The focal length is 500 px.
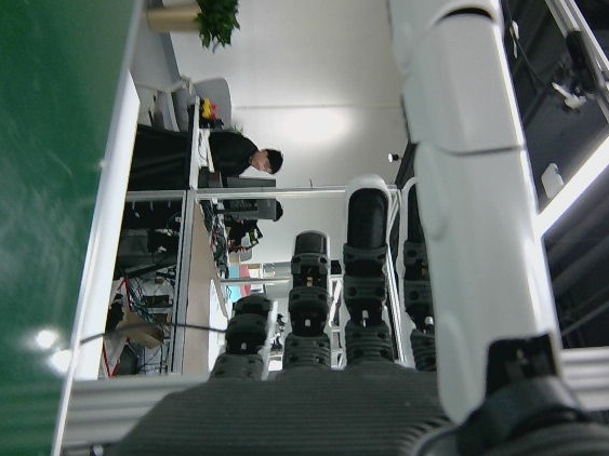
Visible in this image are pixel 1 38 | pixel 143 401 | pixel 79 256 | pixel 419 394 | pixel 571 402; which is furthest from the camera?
pixel 143 401

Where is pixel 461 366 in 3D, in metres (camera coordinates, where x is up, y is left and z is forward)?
(-0.029, -0.032, 0.103)

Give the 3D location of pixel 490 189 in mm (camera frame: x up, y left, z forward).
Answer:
(8, -40, 109)

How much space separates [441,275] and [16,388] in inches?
11.74

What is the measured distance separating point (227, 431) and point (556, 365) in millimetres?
68

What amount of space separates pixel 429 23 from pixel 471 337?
8.5 centimetres

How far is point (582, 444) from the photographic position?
0.083 m

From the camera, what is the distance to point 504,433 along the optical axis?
3.65 inches

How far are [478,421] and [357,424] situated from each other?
0.026m

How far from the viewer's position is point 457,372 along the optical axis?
0.104 m

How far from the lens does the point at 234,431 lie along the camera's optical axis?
106 mm

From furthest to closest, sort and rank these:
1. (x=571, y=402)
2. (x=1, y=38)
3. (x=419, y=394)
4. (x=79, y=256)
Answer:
(x=79, y=256), (x=1, y=38), (x=419, y=394), (x=571, y=402)

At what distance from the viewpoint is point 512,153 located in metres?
0.111

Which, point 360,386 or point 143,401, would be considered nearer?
point 360,386

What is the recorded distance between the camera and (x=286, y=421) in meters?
0.109

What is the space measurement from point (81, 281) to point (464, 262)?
38.1 centimetres

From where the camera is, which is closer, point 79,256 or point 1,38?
point 1,38

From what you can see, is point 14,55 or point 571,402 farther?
point 14,55

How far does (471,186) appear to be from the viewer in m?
0.110

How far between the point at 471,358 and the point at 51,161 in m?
0.351

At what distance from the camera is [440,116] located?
117 mm

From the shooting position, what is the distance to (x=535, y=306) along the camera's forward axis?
10.0 centimetres

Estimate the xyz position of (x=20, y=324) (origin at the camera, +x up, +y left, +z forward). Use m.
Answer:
(-0.060, 0.177, 0.313)
